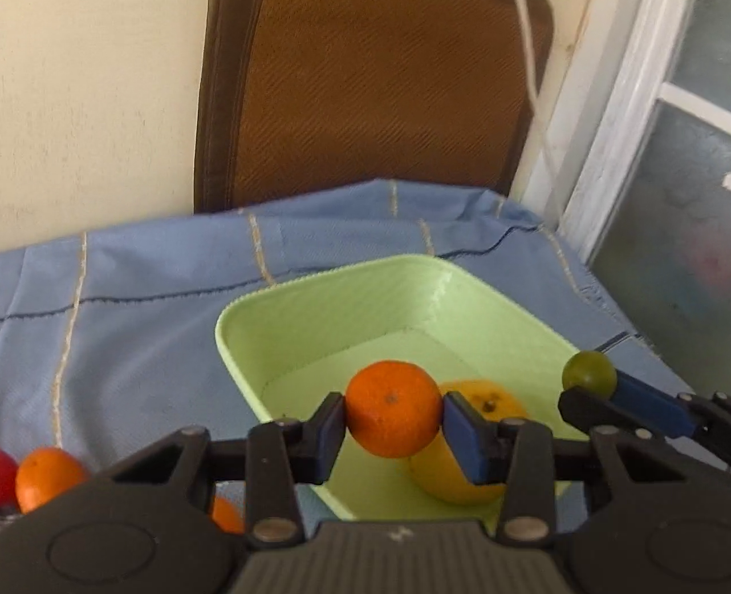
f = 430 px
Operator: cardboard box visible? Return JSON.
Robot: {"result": false}
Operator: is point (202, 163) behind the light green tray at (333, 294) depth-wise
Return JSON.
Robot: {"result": true}
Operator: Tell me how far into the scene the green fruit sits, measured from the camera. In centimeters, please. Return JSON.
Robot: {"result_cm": 17.0}
